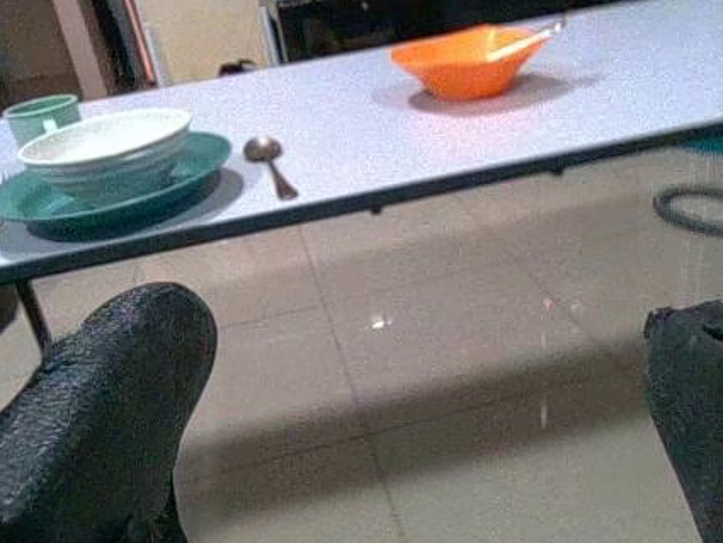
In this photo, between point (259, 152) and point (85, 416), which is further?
point (259, 152)

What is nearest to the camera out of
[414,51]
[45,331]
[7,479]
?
[7,479]

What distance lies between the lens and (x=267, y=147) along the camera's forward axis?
27.72 inches

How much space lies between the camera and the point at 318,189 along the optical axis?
0.622m

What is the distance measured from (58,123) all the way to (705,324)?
0.781 metres

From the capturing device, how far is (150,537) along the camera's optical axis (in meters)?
0.074

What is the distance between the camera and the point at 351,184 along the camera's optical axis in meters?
0.618

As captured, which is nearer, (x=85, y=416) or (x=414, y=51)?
(x=85, y=416)

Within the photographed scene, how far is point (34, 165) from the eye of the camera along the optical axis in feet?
1.948

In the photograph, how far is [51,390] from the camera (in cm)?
6.9

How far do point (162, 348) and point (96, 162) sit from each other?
21.40 inches

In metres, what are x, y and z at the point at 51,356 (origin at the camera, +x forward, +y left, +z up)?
(0.078, 0.035, -0.010)

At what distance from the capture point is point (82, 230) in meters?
0.608

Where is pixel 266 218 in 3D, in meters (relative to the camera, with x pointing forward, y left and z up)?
(0.600, 0.082, 0.045)

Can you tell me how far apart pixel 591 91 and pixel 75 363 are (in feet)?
2.552

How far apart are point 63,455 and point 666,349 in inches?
2.90

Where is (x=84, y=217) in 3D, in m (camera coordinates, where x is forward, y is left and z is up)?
(0.575, 0.228, 0.045)

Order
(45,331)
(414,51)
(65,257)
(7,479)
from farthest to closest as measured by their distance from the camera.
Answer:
1. (45,331)
2. (414,51)
3. (65,257)
4. (7,479)

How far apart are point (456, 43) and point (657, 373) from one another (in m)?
0.842

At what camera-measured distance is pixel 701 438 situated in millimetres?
83

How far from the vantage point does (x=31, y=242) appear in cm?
61.3

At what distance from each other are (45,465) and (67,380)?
0.46 inches

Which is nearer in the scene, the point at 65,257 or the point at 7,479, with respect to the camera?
the point at 7,479
